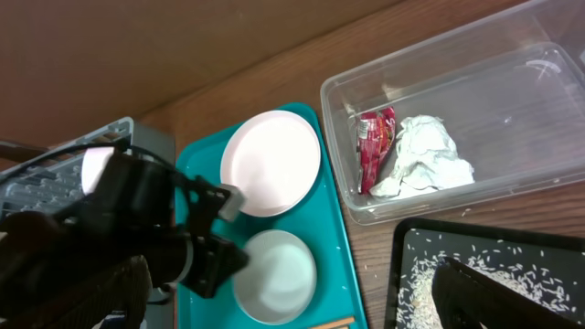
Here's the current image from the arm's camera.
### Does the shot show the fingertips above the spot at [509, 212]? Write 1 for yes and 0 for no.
0.

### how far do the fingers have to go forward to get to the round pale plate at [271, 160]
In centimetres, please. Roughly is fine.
Looks like 40 centimetres.

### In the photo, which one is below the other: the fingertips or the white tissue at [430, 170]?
In the photo, the fingertips are below the white tissue at [430, 170].

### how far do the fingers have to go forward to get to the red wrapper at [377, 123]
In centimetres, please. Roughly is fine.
Looks like 36 centimetres.

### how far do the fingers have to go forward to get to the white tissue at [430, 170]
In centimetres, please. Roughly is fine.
Looks like 28 centimetres.

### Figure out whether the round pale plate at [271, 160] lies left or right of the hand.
left

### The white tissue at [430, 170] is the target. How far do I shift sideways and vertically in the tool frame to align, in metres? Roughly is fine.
Shift 0.18 metres right and 0.10 metres down.

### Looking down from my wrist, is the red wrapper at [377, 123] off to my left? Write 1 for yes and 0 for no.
0

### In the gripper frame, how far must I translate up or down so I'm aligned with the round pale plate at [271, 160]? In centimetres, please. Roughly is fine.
Move the gripper 14 centimetres down.

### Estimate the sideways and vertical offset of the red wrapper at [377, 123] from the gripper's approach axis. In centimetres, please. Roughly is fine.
Move the gripper 13 centimetres right and 6 centimetres down.

